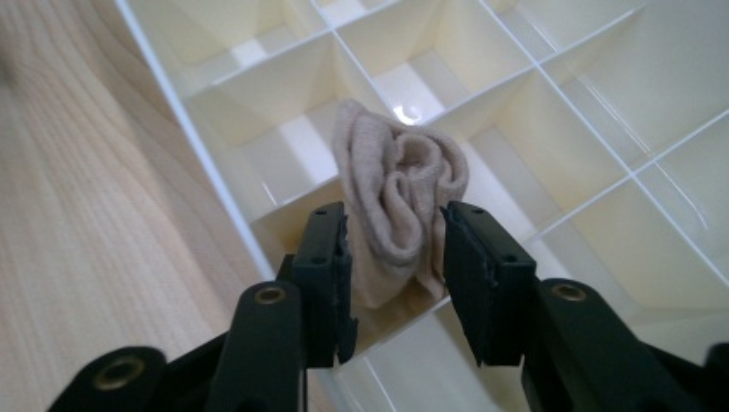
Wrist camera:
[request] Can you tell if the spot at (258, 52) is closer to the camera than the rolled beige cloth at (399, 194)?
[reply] no
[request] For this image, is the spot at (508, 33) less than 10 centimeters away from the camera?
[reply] no
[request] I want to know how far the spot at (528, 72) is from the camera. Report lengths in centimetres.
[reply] 15.4
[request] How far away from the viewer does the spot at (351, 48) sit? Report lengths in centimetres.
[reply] 17.1
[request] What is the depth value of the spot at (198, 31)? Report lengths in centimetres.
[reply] 18.6
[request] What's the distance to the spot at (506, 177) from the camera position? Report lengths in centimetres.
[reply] 18.8
